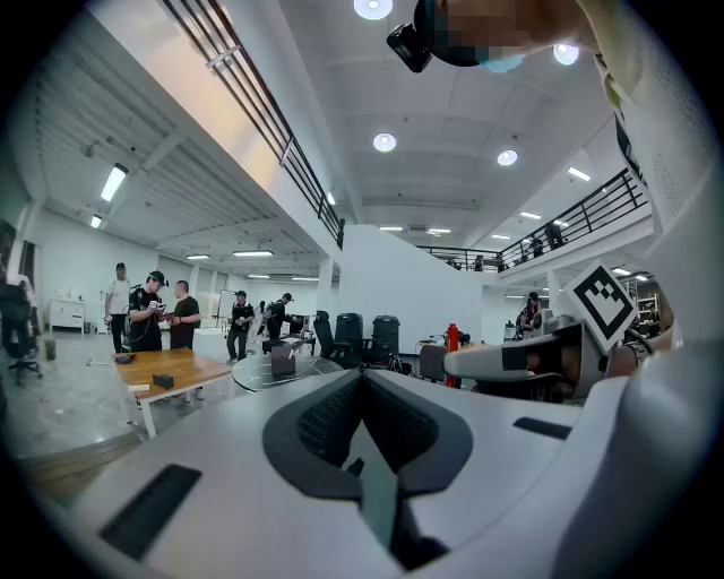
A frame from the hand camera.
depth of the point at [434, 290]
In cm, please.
463.0 centimeters.

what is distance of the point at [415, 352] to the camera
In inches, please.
I'd say 177.0 inches.

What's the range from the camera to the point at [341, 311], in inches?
187.6 inches from the camera.

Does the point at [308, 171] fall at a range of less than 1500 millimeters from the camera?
No.

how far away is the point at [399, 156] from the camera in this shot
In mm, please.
Roughly 4648 millimeters from the viewpoint.

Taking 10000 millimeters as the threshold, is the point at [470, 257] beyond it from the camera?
No.

